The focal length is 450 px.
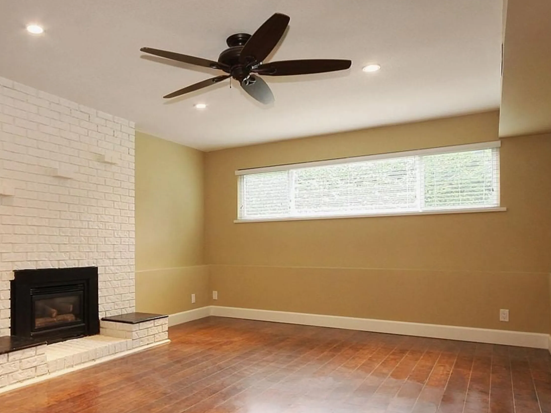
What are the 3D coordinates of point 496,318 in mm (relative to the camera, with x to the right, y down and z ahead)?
(2326, 1228, 5305)

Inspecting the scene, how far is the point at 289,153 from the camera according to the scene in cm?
653

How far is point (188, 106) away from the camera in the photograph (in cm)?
477

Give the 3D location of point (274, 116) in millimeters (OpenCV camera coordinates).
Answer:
(-52, -1024, 5297)

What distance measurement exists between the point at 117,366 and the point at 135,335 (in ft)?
2.06

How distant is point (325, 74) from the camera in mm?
4129

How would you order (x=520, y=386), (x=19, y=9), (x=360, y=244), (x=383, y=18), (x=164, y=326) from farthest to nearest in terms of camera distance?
(x=360, y=244) > (x=164, y=326) > (x=520, y=386) > (x=383, y=18) > (x=19, y=9)

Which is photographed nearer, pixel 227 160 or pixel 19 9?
pixel 19 9

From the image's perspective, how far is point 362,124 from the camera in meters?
5.87

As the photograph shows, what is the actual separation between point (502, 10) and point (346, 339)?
11.5 feet

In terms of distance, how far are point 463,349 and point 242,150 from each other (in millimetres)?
3838

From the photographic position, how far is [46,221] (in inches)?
161

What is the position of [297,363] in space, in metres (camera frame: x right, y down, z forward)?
(0.18, 1.44, 4.16)

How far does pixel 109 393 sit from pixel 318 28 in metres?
2.96

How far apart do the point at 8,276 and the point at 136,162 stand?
2283mm

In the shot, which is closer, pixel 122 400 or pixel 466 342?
pixel 122 400

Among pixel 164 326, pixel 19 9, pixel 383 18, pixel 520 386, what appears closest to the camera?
pixel 19 9

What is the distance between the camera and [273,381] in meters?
3.55

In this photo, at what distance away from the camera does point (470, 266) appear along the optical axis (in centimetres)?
556

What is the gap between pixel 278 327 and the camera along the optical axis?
5.87 m

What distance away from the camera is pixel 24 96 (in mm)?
3915

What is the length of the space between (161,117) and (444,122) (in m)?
3.30

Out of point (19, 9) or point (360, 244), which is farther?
point (360, 244)
